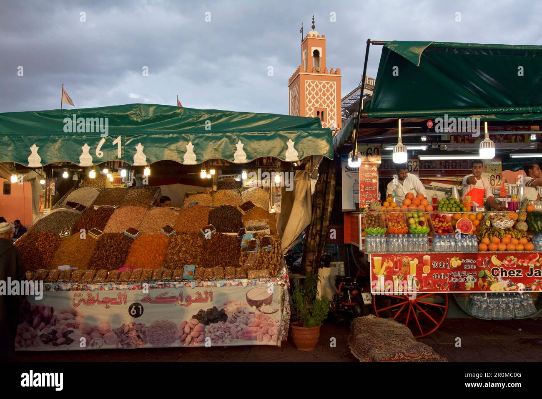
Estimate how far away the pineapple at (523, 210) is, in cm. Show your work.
Edge pixels: (525, 198), (520, 221)
True span ~ 27.6 cm
Span in the image = sqrt((525 - 520)**2 + (221 - 198)**2) = 24 px
Focal length ~ 400 px
Depth = focal length * true span / span in the image = 400 * 27.6 / 24 = 460.0 cm
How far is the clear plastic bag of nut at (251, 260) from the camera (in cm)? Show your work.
Edge pixels: (250, 252), (250, 270)
True span ~ 20.2 cm
Span in the image = 270 - 252 = 18 px
Depth = focal length * true span / span in the image = 400 * 20.2 / 18 = 448.9 cm
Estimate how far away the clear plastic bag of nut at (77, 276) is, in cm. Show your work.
Edge pixels: (70, 281), (85, 270)
True span ~ 20.3 cm
Span in the image = sqrt((85 - 70)**2 + (281 - 270)**2) = 19 px
Depth = focal length * true span / span in the image = 400 * 20.3 / 19 = 427.4 cm
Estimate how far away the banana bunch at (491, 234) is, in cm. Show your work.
Edge pixels: (477, 234), (505, 234)
True span ~ 33.1 cm
Span in the image = 505 - 477 = 28 px
Depth = focal length * true span / span in the image = 400 * 33.1 / 28 = 472.9 cm
